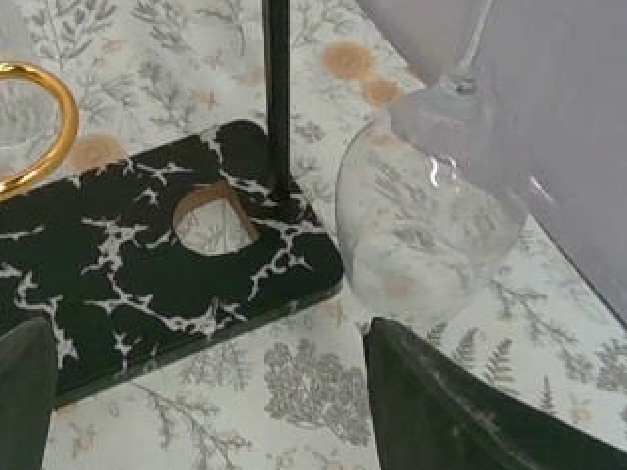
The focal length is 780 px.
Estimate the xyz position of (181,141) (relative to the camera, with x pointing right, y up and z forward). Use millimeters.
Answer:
(-87, 61, 508)

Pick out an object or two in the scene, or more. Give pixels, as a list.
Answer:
- hanging glass (425, 211)

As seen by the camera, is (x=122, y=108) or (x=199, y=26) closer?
(x=122, y=108)

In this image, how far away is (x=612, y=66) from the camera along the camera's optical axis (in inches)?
17.62

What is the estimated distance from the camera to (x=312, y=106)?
1.848 feet

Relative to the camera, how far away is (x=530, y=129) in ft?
1.719

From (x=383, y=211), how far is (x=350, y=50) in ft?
1.001

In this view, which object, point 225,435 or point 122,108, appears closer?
point 225,435

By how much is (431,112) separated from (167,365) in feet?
0.764

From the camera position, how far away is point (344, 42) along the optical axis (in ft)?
1.977

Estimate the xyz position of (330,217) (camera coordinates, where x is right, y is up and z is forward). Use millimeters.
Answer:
(10, 12, 512)

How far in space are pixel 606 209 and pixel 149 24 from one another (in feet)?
1.156

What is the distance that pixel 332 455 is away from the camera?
0.424 metres

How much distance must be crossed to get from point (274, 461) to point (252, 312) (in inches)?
3.28

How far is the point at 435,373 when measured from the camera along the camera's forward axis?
115 millimetres

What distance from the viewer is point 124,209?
0.475 m

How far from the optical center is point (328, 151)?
21.30 inches

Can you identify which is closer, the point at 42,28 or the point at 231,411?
the point at 231,411
